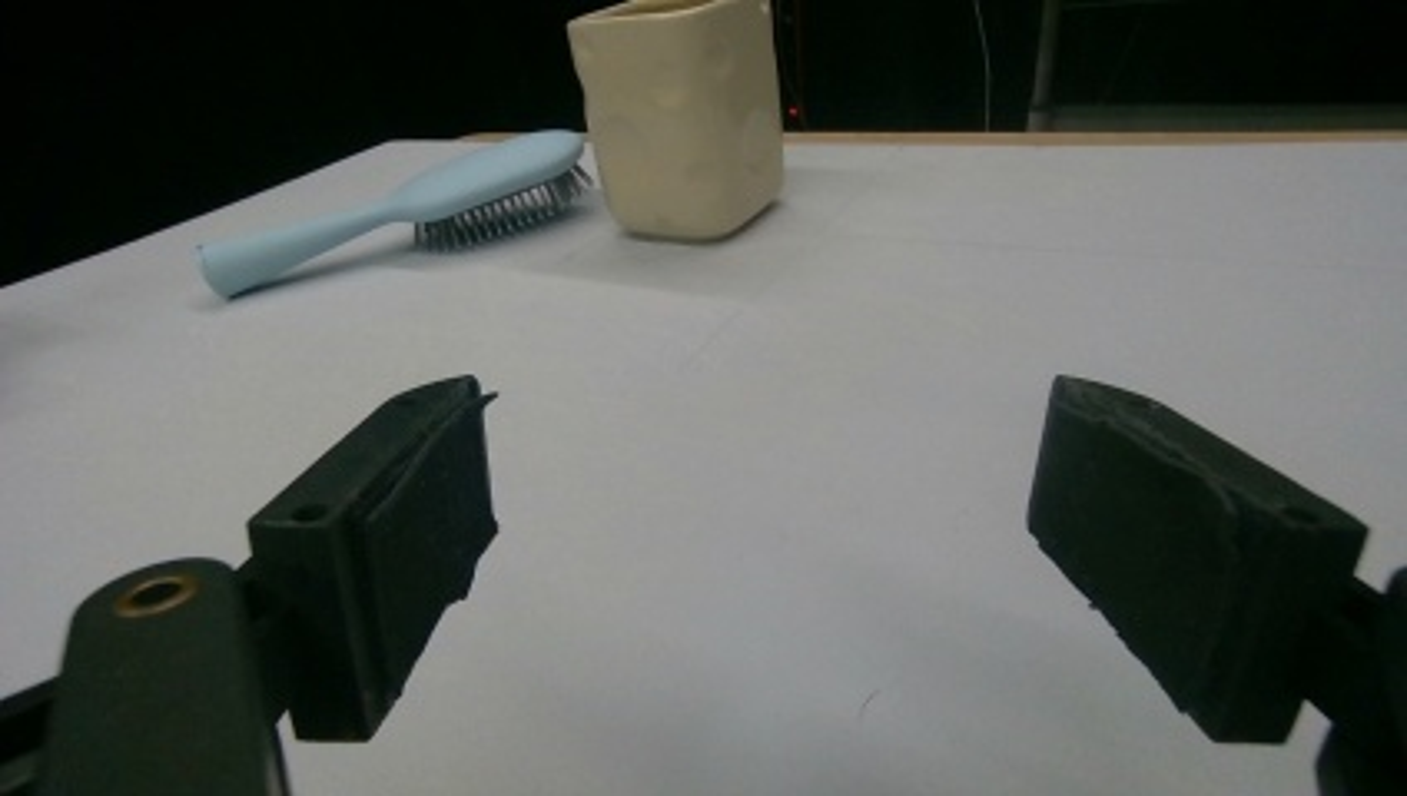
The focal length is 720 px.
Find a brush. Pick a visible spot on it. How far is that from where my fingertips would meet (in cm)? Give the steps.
Where the fingertips would meet: pixel (758, 453), depth ≈ 11.2 cm
Brush: pixel (506, 187), depth ≈ 40.1 cm
Ahead = object depth - fingertip depth = 40.1 - 11.2 = 28.9 cm
Right of the fingertips ≈ -11.7 cm
Down from the fingertips ≈ -12.7 cm
Total distance = sqrt(ahead^2 + right^2 + down^2) = sqrt(28.9^2 + (-11.7)^2 + (-12.7)^2) = 33.7 cm
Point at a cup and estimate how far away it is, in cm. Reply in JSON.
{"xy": [671, 58], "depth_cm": 31.5}
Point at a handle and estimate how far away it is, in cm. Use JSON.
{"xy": [240, 260], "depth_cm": 38.9}
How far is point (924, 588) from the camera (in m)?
0.172
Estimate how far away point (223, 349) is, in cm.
34.8
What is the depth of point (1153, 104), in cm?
146.9
